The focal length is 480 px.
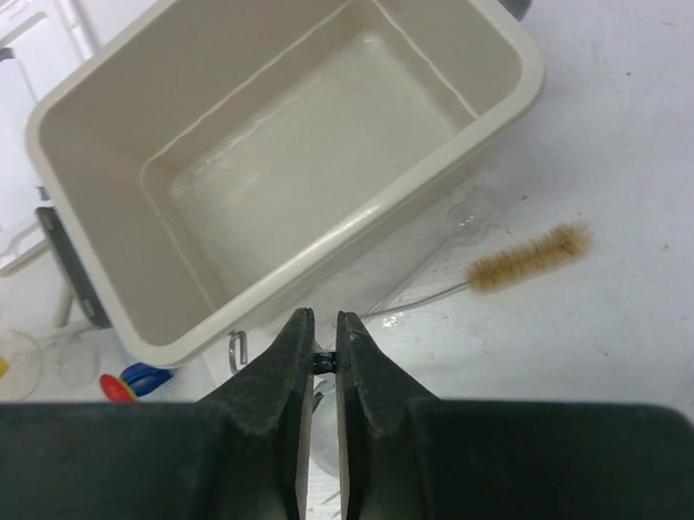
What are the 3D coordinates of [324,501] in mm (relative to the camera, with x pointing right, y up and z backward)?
(-18, -194, -384)

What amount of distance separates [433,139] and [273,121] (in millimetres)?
148

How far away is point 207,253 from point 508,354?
10.75 inches

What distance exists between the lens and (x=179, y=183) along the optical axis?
0.460m

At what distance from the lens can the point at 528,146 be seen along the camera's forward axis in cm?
39.1

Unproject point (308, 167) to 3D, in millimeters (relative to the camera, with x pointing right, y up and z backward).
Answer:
(-35, 83, -430)

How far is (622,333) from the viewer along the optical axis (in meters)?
0.356

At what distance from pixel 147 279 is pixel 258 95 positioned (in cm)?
20.1

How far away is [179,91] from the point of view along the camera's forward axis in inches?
15.37

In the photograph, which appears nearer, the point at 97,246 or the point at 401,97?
the point at 97,246

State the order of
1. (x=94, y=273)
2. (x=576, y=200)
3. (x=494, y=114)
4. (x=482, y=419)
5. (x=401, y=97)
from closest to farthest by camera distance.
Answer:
(x=482, y=419)
(x=494, y=114)
(x=94, y=273)
(x=576, y=200)
(x=401, y=97)

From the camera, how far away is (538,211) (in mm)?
382

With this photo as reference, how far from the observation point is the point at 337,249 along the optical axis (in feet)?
0.886

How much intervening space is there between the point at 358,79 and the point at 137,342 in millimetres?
293

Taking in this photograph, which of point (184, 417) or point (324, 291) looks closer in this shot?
point (184, 417)

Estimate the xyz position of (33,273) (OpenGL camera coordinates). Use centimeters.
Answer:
(-32.1, -1.4, -48.1)

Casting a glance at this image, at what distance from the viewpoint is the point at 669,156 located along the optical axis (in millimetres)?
367

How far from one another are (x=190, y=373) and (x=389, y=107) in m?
0.294

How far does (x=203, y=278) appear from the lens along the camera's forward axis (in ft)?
1.329

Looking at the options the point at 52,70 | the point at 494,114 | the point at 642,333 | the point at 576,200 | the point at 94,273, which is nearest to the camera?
the point at 494,114

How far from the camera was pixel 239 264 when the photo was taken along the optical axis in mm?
432

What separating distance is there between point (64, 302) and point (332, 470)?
30.7 centimetres

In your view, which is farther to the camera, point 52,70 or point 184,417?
point 52,70
